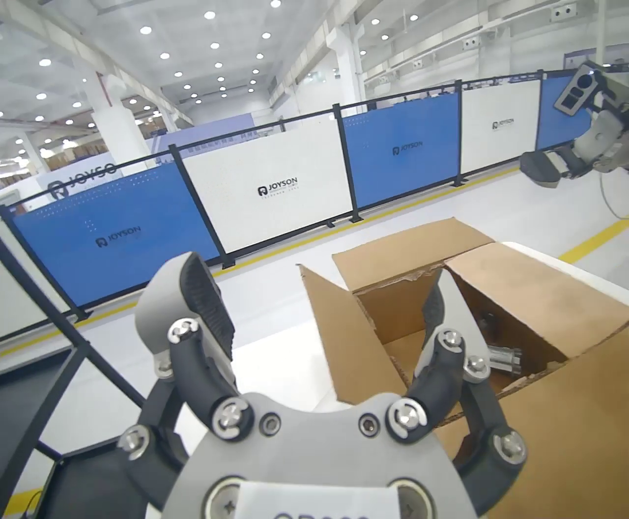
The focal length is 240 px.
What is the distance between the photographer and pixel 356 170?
2521 millimetres

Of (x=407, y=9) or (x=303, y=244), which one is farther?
(x=407, y=9)

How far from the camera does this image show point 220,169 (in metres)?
2.098

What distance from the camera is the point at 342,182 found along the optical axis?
2530mm

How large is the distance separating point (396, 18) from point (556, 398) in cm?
729.0

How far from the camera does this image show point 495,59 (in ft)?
15.701

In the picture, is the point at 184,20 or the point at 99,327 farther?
the point at 184,20

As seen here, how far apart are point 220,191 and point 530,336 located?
2353mm

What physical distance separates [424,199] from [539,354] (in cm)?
284.4

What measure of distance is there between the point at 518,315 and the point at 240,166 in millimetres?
2293

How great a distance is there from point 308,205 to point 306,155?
1.636ft

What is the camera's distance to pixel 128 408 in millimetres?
1185

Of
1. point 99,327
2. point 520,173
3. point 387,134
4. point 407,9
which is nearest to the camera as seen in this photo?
point 99,327

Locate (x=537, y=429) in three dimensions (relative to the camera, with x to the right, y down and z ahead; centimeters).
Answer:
(18.9, 14.9, 18.4)

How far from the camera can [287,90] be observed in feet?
20.580

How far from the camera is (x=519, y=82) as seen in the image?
2.616 m

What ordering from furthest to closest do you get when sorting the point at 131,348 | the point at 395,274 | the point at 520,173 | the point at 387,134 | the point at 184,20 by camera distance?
the point at 184,20, the point at 520,173, the point at 387,134, the point at 131,348, the point at 395,274

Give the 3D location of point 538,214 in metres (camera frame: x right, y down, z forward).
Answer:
(1.960, -0.410, 2.011)

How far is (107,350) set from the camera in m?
1.667

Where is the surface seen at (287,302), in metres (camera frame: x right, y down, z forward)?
(-0.245, 0.311, 1.735)

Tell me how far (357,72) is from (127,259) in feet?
17.681

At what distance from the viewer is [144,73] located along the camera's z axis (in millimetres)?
4635

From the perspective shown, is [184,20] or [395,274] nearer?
[395,274]
